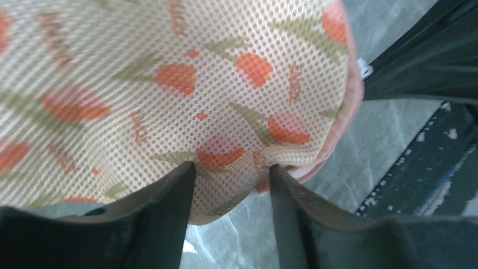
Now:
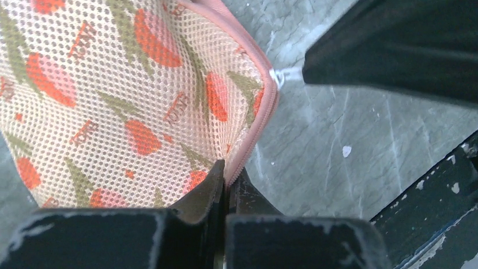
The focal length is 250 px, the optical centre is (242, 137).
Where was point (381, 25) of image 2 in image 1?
moved
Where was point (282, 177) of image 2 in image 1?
hidden
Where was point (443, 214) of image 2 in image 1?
[445, 161]
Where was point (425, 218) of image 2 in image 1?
[430, 168]
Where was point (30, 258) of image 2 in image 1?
on the gripper
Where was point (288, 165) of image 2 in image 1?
hidden
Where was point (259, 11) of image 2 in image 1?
out of view
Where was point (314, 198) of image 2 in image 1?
[325, 170]
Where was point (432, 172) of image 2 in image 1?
[431, 122]
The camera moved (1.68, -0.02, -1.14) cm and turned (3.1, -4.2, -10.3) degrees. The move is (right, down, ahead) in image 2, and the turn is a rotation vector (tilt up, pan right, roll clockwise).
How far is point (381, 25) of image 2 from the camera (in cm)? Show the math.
In image 1: it moved, so can't triangulate
Depth ≈ 8.0 cm
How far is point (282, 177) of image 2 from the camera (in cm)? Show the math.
In image 1: hidden, so can't triangulate
Depth ≈ 21.6 cm
